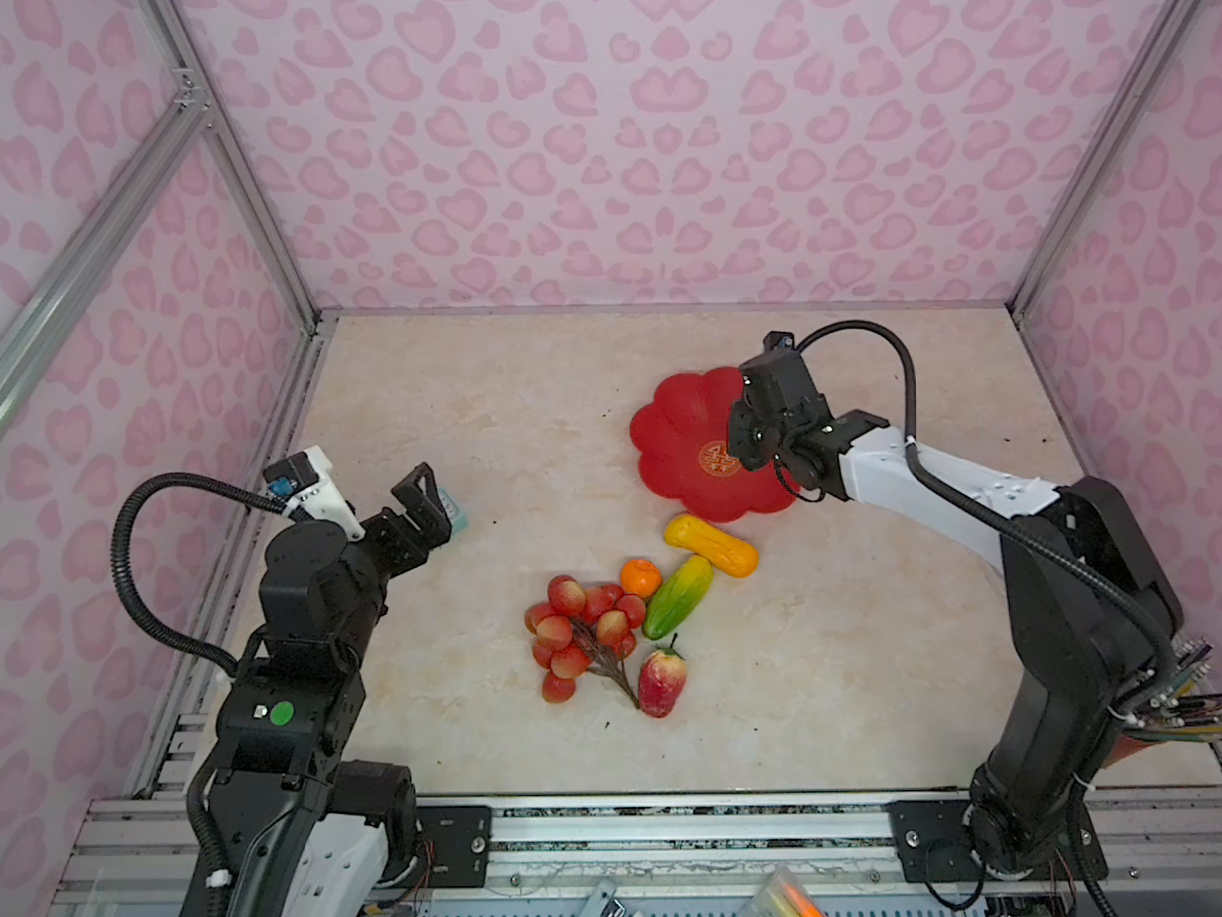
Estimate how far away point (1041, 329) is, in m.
1.247
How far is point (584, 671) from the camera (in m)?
0.822
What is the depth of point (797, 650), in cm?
87.9
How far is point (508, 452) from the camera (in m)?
1.063
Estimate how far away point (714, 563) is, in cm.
91.7
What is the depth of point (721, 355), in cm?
118.9
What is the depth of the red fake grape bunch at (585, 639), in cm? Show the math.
Edges: (535, 639), (635, 639)
True size ≈ 11.5 cm
Size in pixels = 635 - 535 = 100 px
Focal length ≈ 750 px
Distance from the camera = focal length × true size / size in pixels = 750 × 11.5 / 100 = 86.2 cm
